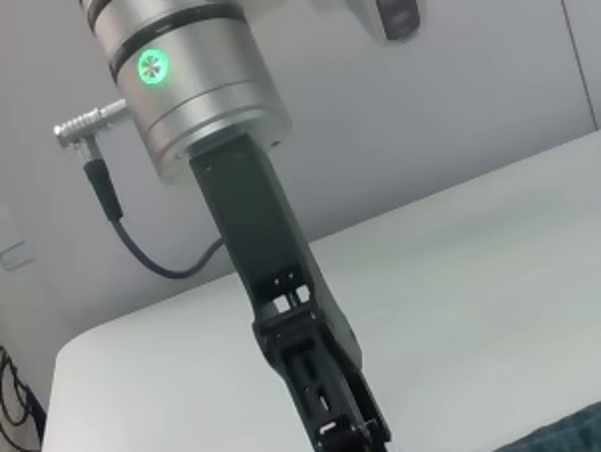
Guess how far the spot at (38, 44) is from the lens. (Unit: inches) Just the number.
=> 30.7
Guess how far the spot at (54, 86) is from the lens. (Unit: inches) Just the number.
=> 31.1
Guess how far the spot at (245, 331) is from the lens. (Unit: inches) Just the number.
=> 28.2
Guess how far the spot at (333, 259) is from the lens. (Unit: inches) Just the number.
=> 30.7
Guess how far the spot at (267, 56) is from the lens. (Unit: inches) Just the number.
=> 31.8
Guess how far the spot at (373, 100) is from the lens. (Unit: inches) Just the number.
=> 32.6
